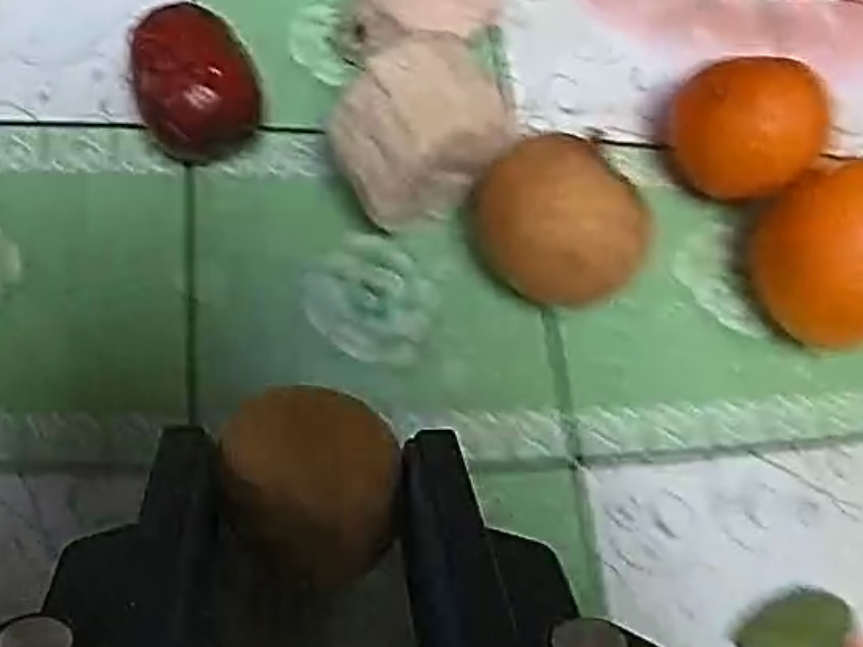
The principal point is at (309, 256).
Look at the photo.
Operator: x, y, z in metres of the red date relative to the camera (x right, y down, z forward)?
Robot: (-0.018, -0.024, 0.153)
